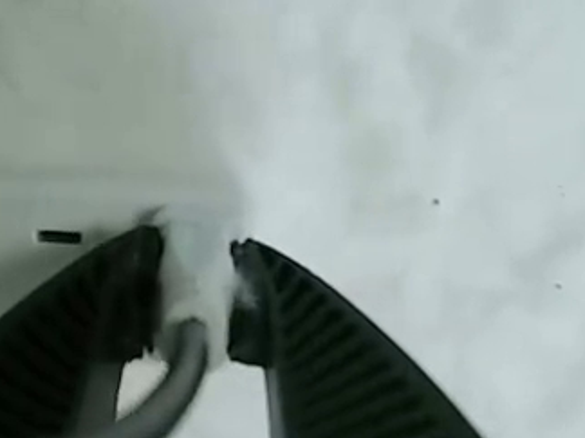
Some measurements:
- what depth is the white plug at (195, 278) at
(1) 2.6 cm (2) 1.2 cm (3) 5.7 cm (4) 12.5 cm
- 4
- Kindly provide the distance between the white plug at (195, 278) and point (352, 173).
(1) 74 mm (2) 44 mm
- 2
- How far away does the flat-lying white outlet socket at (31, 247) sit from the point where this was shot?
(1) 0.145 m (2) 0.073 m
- 1
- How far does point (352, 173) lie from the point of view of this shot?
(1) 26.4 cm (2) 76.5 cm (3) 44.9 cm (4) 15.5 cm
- 4
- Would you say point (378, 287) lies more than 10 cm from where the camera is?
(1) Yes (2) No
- 1
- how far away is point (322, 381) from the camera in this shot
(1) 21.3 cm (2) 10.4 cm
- 2
